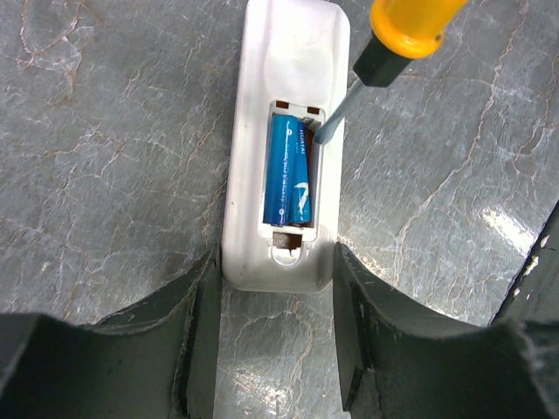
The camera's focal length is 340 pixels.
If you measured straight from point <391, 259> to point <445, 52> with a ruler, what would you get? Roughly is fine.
12 centimetres
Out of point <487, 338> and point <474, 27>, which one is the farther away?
Point <474, 27>
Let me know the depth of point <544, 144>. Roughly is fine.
20 centimetres
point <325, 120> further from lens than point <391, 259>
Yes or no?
No
